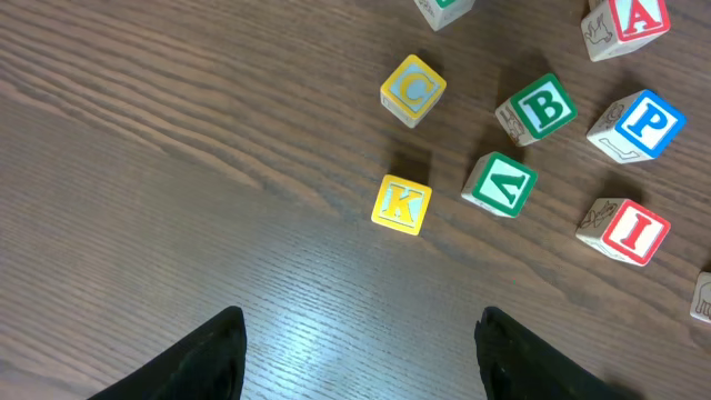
Question: Estimate the straight-line distance from the gripper tips to the red-faced cube located at [623, 229].
Options: 32 centimetres | 19 centimetres
Answer: 19 centimetres

Question: Should the TCP slide left or right to align with the green-faced cube located at [539, 110]?
Options: right | left
Answer: right

Question: Please say if the yellow cube located at [403, 195] is on the left or right of the tool.
Options: right | left
Answer: right

Question: what's the forward distance to the yellow cube located at [403, 195] from the fingertips along the approach axis
Options: 18 centimetres | 13 centimetres
Answer: 13 centimetres

Question: Would the gripper still be short of the green-faced cube located at [539, 110] after advancing 30 centimetres in the direction it points?
Options: No | Yes
Answer: No

